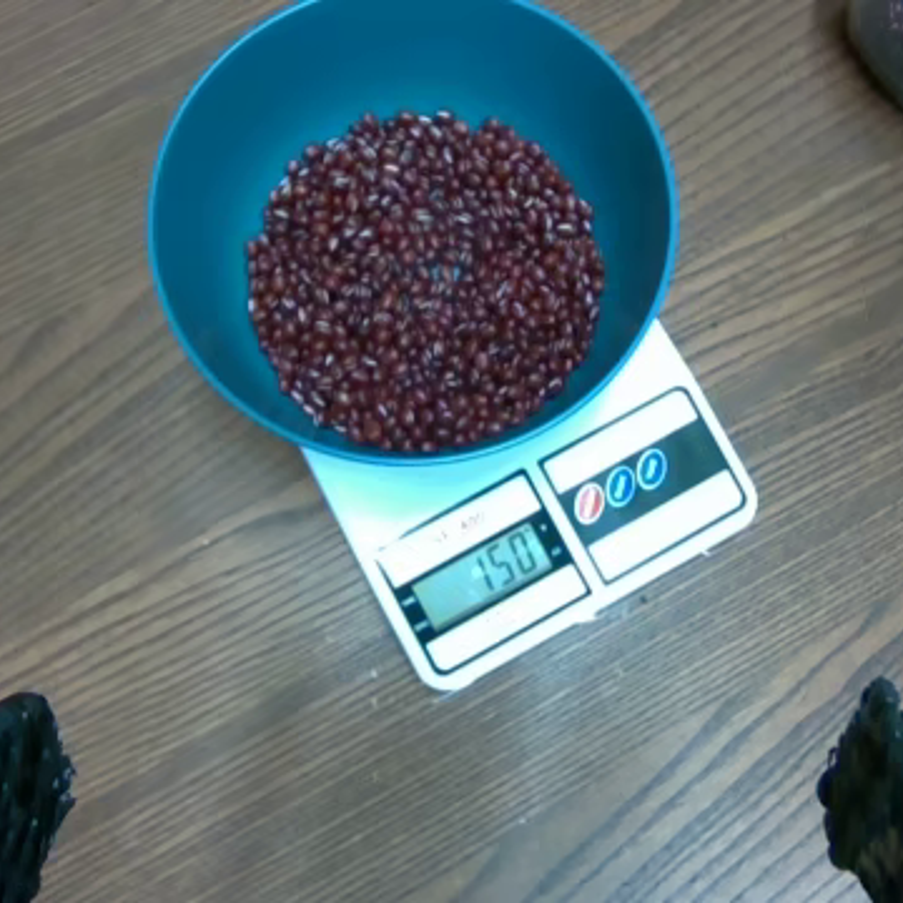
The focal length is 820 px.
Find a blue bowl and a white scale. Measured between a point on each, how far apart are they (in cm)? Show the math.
Blue bowl: at (477, 58), depth ≈ 29.9 cm
White scale: at (512, 538), depth ≈ 32.1 cm
Gap across the image ≈ 17.9 cm
Depth gap = 32.1 - 29.9 = 2.2 cm
Total distance = √(gap across the image² + depth gap²) = √(17.9² + 2.2²) = 18.0 cm
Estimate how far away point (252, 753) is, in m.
0.319
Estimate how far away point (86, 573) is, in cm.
33.4
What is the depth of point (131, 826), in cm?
31.4
